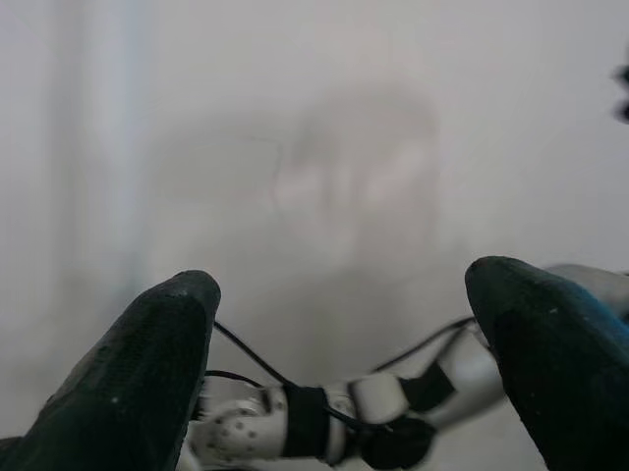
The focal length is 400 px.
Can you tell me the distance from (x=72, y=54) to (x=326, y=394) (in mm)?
365

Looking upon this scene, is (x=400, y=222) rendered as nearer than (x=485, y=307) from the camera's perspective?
No

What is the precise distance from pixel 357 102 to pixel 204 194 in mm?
190

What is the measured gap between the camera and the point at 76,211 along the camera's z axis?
0.384 m

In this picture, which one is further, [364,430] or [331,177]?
[331,177]

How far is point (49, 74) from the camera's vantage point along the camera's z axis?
345 millimetres

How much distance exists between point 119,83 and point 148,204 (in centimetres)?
11.5

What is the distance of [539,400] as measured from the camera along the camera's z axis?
0.071 m

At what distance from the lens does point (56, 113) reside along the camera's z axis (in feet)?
1.166

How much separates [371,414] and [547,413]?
272mm

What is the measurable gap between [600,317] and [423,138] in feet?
1.264

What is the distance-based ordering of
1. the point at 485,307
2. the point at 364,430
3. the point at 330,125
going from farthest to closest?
the point at 330,125 > the point at 364,430 > the point at 485,307

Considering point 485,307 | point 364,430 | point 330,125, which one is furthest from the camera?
point 330,125

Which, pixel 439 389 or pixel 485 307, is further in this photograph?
pixel 439 389

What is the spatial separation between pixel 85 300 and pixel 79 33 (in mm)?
253

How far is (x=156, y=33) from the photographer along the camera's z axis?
0.357 m

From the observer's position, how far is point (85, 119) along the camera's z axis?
0.363m

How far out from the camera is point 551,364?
0.222 feet

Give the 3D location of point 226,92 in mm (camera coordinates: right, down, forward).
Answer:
(-89, -141, 390)

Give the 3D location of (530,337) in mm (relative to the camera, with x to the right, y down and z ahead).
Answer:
(39, 18, 73)

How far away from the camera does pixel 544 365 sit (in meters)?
0.069

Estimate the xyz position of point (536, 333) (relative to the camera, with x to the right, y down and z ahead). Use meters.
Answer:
(0.039, 0.017, 0.071)

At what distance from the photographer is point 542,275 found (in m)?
0.082
